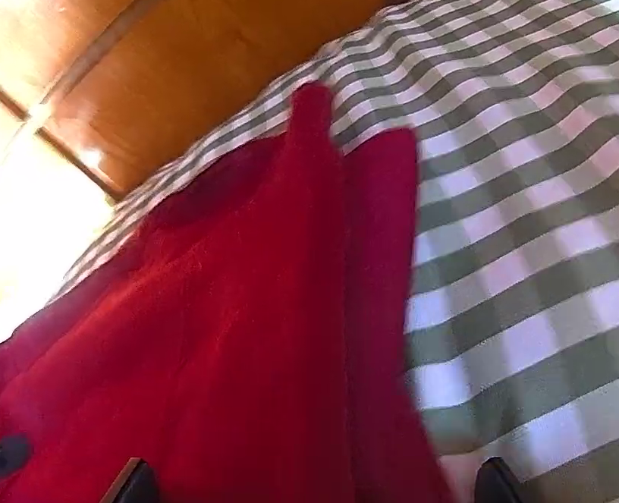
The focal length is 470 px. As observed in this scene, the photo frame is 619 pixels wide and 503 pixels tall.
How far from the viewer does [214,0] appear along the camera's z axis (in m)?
0.412

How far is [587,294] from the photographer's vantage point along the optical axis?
0.402ft

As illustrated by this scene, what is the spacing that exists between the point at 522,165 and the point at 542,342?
0.268ft

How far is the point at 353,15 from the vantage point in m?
0.431

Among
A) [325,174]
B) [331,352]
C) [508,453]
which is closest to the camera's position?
[508,453]

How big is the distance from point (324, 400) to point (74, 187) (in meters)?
0.513

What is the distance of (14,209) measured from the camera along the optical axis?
0.535 m

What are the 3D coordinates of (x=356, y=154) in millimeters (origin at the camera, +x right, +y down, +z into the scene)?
(22, -48, 224)

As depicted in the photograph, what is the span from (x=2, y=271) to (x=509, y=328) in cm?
69.3

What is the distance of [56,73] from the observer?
436 mm

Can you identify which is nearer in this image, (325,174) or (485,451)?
(485,451)

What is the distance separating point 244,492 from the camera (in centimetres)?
11.9

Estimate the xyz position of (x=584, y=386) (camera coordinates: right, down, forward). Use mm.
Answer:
(73, 33, 106)

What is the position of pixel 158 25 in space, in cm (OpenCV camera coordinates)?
(-15.0, -23.6, 42.2)

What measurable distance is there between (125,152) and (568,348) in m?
0.507

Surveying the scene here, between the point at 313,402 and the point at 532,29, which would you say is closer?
the point at 313,402

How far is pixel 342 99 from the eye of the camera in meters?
0.286

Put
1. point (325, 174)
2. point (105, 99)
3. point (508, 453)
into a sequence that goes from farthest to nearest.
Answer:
point (105, 99) > point (325, 174) > point (508, 453)

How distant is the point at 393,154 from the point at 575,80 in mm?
98

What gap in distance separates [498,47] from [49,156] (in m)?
0.491

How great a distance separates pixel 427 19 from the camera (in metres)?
0.308

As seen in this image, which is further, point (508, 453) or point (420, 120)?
point (420, 120)

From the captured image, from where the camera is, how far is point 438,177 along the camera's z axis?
0.646 ft
